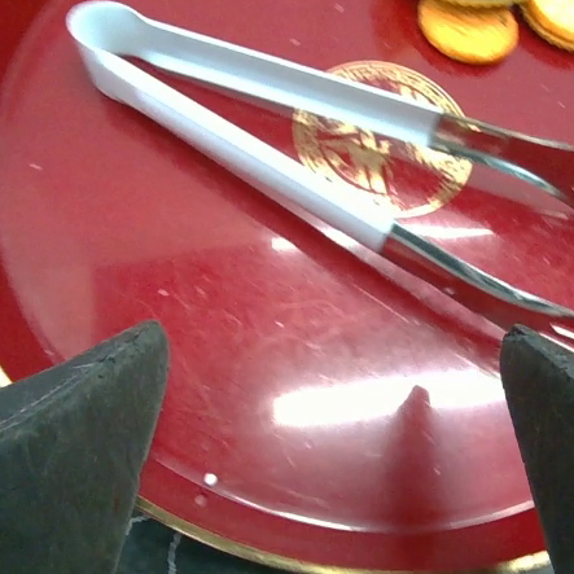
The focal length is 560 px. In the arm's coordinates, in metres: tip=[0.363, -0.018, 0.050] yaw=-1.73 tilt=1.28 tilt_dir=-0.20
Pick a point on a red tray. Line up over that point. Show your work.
Red tray: pixel (95, 229)
Spot straight below the gripper: (318, 364)
Gap right in the image ≈ -0.077 m
Gap up in the image ≈ 0.042 m
Image right, in the arm's axes = (cos(yaw), sin(yaw)) = (cos(-1.73), sin(-1.73)) = (-0.159, -0.987)
Image up, in the arm's axes = (-sin(yaw), cos(yaw)) = (0.987, -0.159)
Move = gap right * image right + gap up * image up = -0.077 * (-0.159, -0.987) + 0.042 * (0.987, -0.159) = (0.054, 0.069) m
Target = tip + move = (0.363, -0.018) + (0.054, 0.069) = (0.417, 0.051) m
Distance to move = sqrt(0.054^2 + 0.069^2) = 0.088 m
Lined up before moving (within 0.02 m)? 0.088 >= 0.02, so no
